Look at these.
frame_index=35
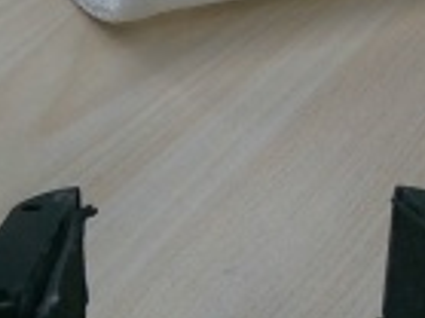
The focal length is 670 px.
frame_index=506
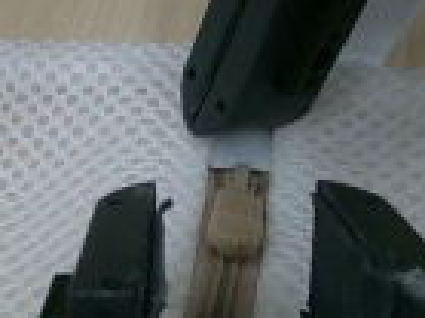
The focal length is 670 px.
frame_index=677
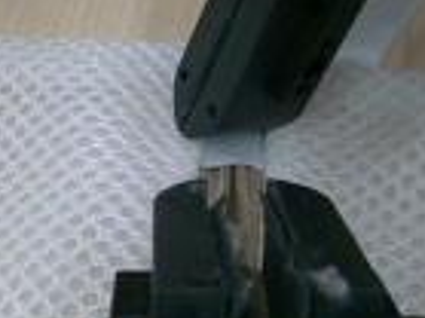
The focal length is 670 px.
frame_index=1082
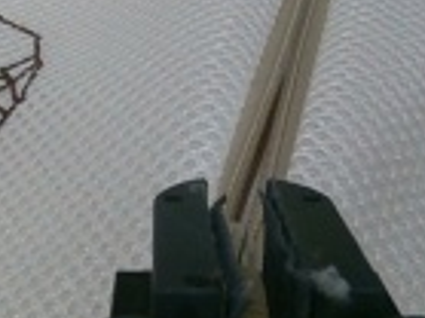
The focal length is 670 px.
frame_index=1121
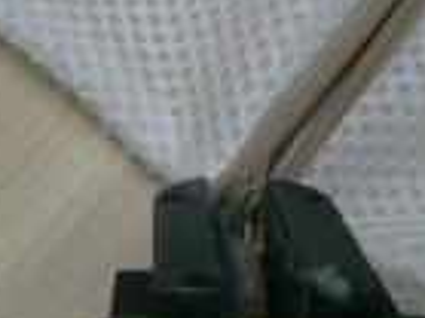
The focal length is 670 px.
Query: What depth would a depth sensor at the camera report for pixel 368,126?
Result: 12.3 cm.
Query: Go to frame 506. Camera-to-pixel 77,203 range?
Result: 14.0 cm.
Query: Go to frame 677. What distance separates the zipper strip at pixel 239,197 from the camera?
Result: 13.4 cm.
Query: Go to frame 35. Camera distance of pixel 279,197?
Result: 18.4 cm.
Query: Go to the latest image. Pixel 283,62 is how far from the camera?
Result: 12.4 cm.
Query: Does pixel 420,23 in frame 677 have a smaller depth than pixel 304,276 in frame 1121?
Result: Nope.
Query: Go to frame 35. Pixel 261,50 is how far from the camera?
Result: 22.1 cm.
